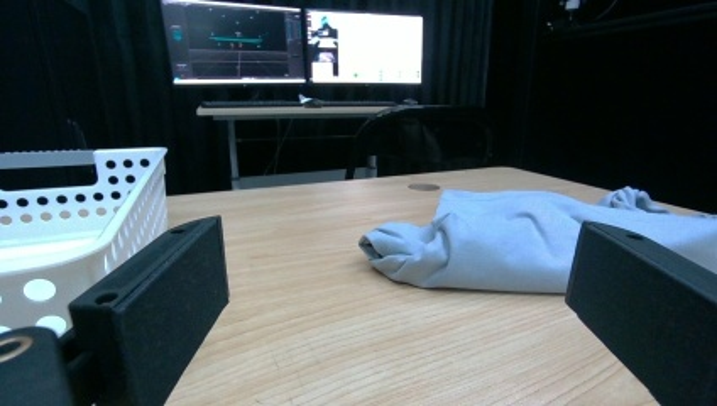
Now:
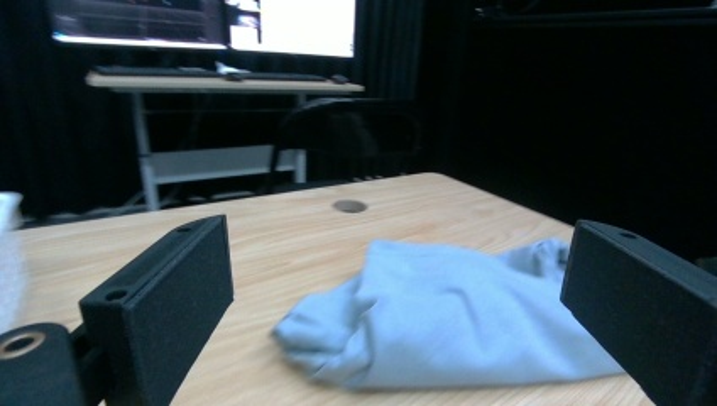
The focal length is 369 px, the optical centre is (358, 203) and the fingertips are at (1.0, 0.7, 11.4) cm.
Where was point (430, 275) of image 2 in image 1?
[499, 208]
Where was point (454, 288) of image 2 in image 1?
[522, 213]
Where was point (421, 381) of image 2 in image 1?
[496, 277]
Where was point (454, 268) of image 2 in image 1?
[522, 201]
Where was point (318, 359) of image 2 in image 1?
[400, 258]
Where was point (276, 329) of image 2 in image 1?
[364, 237]
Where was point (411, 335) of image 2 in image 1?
[484, 238]
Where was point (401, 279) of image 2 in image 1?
[473, 209]
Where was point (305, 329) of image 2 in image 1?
[388, 237]
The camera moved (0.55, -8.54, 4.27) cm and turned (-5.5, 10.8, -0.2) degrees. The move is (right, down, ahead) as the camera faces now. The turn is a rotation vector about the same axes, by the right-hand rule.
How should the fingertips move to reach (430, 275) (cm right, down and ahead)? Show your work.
In image 1: (499, 208)
Lens distortion: small
Without the rotation = (499, 208) rotated by (5.5, -10.8, 0.2) degrees = (424, 173)
Parallax in y = 173 - 275 = -102 px
Pixels from centre = 173 - 203 = -30 px
Depth = (focal length × move down - pixels from centre × move ahead) / parallax = (369 × (-8.54) - (-30) × 4.27) / (-102) = (-3151.26 - (-128.1)) / (-102) = -3023.16 / (-102) = 29.6 cm
Right of the camera = (x - centre x) × depth / focal length = (430 - 358) × 29.6 / 369 = 5.8 cm
Down from the camera = (y - centre y) × depth / focal length = (275 - 203) × 29.6 / 369 = 5.8 cm
From the fingertips = (right, down, depth) - fingertips = (5.8, 5.8, 29.6) - (1.0, 0.7, 11.4) = (4.8, 5.1, 18.2) cm
If I closed now, would that point be between the fingertips? no
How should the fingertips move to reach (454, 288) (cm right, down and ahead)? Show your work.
In image 1: (522, 213)
Lens distortion: small
Without the rotation = (522, 213) rotated by (5.5, -10.8, 0.2) degrees = (445, 178)
Parallax in y = 178 - 288 = -110 px
Pixels from centre = 178 - 203 = -25 px
Depth = (focal length × move down - pixels from centre × move ahead) / parallax = (369 × (-8.54) - (-25) × 4.27) / (-110) = (-3151.26 - (-106.75)) / (-110) = -3044.51 / (-110) = 27.7 cm
Right of the camera = (x - centre x) × depth / focal length = (454 - 358) × 27.7 / 369 = 7.2 cm
Down from the camera = (y - centre y) × depth / focal length = (288 - 203) × 27.7 / 369 = 6.4 cm
From the fingertips = (right, down, depth) - fingertips = (7.2, 6.4, 27.7) - (1.0, 0.7, 11.4) = (6.2, 5.7, 16.3) cm
If I closed now, would that point be between the fingertips? no
